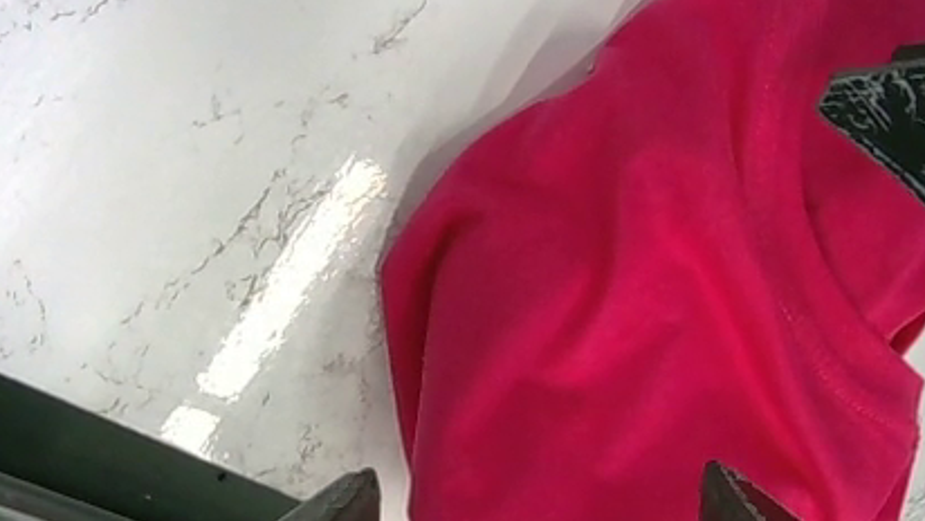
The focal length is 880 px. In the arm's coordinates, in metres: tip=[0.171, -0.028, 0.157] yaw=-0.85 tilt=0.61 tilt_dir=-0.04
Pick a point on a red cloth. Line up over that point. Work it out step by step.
Red cloth: pixel (658, 277)
Spot straight below the gripper: (327, 241)
Offset right in the picture ≈ 0.091 m
Offset up in the picture ≈ -0.011 m
Picture right, in the arm's axes = (cos(yaw), sin(yaw)) = (cos(-0.85), sin(-0.85)) = (0.660, -0.751)
Picture up, in the arm's axes = (-sin(yaw), cos(yaw)) = (0.751, 0.660)
Move = offset right × picture right + offset up × picture up = 0.091 × (0.660, -0.751) + (-0.011) × (0.751, 0.660) = (0.052, -0.076) m
Goal = tip + move = (0.171, -0.028) + (0.052, -0.076) = (0.223, -0.104) m
Length of the move = √(0.052² + (-0.076)²) = 0.092 m
Lined up already (within 0.02 m)? 0.092 ≥ 0.02, so no
